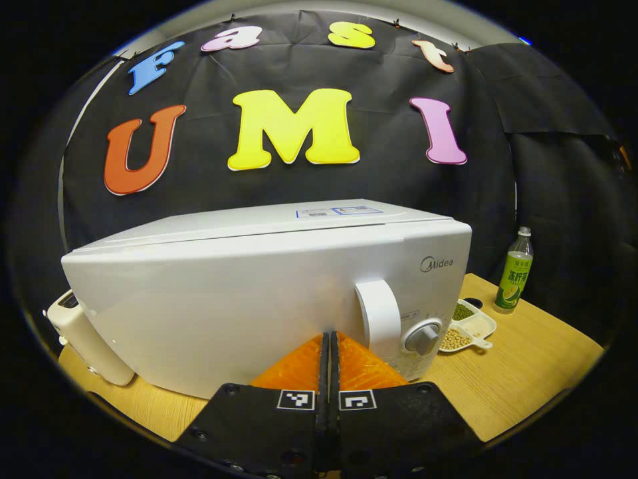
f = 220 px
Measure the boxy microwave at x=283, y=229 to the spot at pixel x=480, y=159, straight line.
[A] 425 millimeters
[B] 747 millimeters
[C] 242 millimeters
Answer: [B] 747 millimeters
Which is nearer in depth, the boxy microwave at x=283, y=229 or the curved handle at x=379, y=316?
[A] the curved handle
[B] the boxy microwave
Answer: [A] the curved handle
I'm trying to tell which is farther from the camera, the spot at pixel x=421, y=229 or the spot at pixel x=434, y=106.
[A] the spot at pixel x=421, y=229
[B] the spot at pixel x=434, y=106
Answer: [B] the spot at pixel x=434, y=106
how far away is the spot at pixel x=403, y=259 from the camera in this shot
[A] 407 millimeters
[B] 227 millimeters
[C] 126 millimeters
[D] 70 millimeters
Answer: [C] 126 millimeters
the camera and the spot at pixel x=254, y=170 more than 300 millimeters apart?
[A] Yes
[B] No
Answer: [A] Yes
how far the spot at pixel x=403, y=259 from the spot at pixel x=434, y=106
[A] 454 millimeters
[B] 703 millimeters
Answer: [B] 703 millimeters
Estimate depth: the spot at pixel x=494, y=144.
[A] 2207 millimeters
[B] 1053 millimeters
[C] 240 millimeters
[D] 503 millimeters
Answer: [D] 503 millimeters
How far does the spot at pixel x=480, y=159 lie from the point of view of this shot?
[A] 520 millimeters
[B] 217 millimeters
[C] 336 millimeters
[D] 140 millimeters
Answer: [A] 520 millimeters
